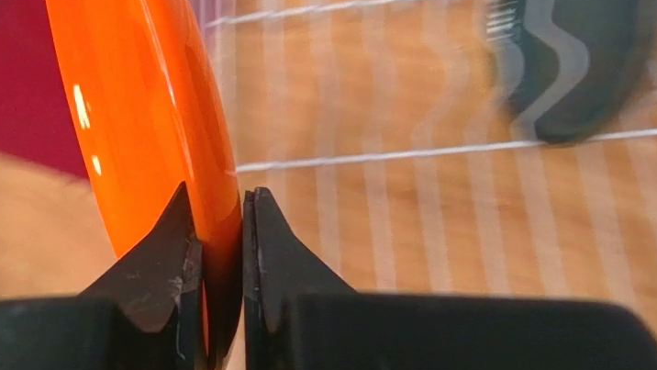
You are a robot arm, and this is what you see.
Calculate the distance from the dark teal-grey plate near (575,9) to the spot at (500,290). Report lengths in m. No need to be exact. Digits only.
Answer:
0.16
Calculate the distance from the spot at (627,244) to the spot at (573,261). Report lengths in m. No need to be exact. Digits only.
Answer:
0.03
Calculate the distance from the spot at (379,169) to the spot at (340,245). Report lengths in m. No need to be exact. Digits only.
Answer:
0.06
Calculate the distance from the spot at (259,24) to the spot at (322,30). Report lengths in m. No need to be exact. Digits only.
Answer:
0.05
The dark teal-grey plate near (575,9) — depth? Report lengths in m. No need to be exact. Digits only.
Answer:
0.33
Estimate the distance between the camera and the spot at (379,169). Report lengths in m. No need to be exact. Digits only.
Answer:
0.40
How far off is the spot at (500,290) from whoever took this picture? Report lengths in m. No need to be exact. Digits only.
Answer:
0.37
